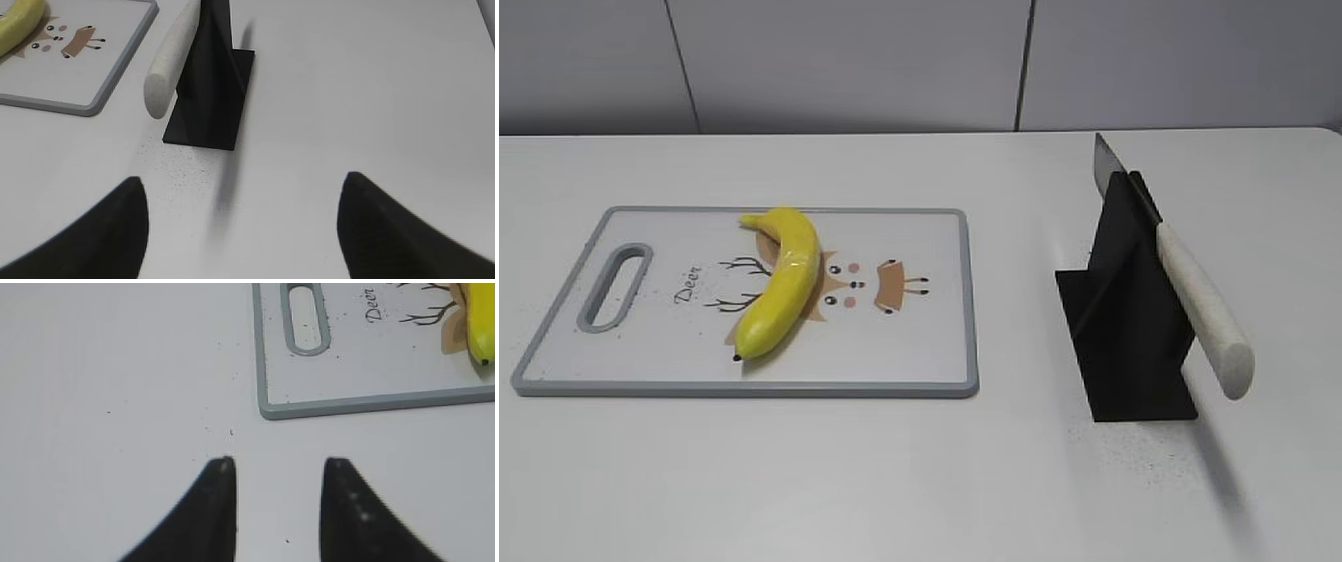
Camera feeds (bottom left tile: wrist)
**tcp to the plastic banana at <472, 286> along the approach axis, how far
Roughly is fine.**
34 cm

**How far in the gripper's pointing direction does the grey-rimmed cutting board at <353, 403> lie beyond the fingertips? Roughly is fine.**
27 cm

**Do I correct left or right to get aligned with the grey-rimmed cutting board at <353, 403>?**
Right

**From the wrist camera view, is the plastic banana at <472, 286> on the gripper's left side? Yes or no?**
No

